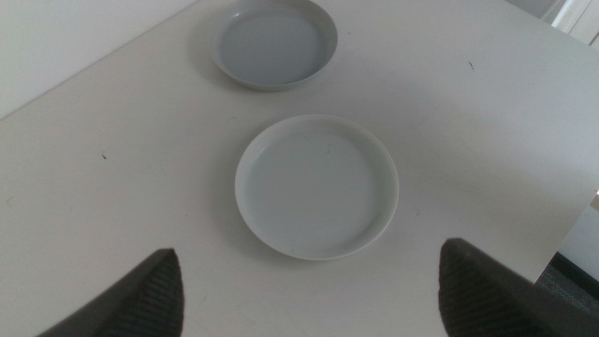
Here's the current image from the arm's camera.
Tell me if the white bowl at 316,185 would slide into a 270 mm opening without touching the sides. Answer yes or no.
Yes
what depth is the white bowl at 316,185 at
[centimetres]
About 50.6 cm.
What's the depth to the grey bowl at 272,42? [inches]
26.3 in or so.
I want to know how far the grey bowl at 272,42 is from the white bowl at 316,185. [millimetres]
I get 280 mm.
